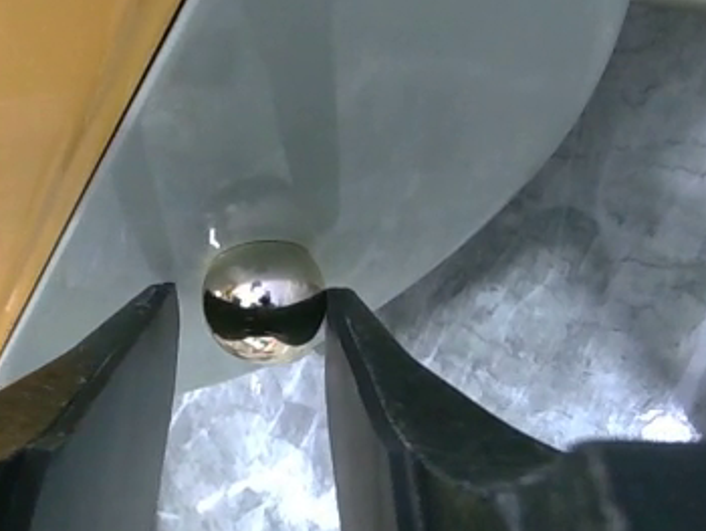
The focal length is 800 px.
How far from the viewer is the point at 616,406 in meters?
0.153

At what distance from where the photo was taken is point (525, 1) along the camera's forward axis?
0.113m

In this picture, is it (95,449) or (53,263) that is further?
(53,263)

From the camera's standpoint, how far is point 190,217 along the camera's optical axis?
0.139 m

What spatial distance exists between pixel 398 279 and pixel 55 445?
0.350 ft

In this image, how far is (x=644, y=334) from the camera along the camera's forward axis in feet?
0.488

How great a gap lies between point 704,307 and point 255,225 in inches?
3.07

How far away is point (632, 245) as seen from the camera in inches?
6.01

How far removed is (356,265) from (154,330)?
5.2 cm

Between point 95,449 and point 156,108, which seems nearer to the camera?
point 95,449

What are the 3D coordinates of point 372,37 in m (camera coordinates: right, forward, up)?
(0.003, 0.112, 0.033)

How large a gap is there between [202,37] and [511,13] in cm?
4.5

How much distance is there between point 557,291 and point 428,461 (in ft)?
0.330

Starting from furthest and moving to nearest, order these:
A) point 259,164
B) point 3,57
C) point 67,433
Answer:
point 259,164
point 3,57
point 67,433

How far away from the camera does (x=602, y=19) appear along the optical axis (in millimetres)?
121

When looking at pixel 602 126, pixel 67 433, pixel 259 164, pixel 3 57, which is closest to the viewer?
pixel 67 433

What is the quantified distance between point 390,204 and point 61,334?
7.5 centimetres

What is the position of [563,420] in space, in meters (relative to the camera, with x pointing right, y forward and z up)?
(0.041, 0.163, -0.030)

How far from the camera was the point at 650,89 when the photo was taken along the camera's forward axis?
0.151 meters

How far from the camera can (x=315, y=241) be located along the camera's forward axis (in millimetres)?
153

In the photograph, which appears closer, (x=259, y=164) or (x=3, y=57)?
(x=3, y=57)

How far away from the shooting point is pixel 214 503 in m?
0.299

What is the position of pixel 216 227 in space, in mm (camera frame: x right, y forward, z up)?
(-25, 143, 7)
